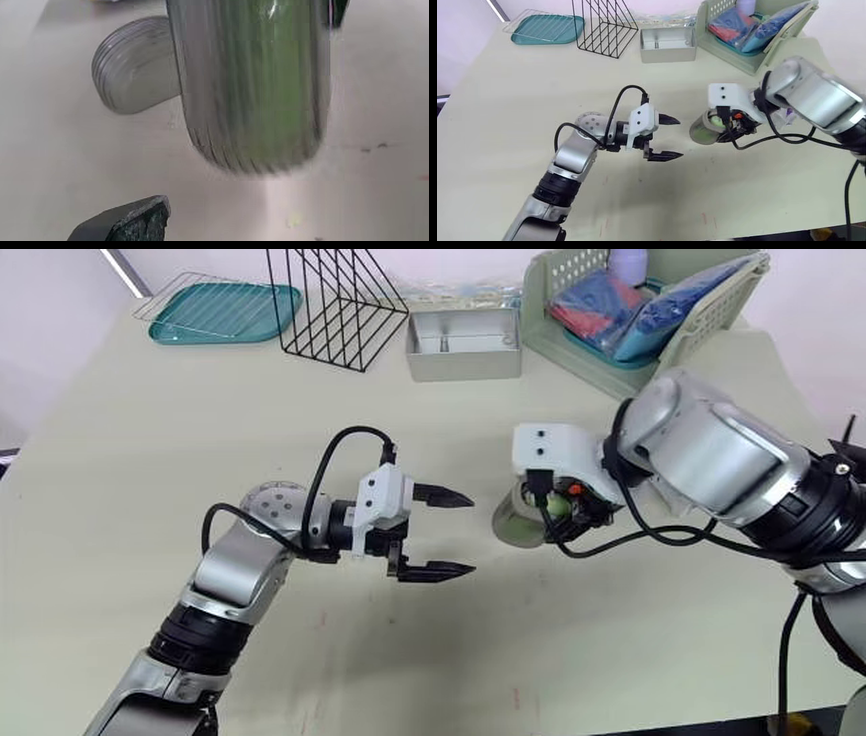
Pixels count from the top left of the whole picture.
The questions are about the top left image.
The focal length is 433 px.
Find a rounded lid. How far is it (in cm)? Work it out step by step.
Pixel: (133, 65)
Edges: (126, 25), (140, 111)
Span in pixels = sqrt((140 - 126)^2 + (111 - 25)^2) = 87 px
Real span ≈ 4.9 cm
Depth = focal length * real span / span in pixels = 433 * 4.9 / 87 = 24.4 cm
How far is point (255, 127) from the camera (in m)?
0.121
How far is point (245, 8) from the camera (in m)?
0.108
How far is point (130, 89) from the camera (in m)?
0.230
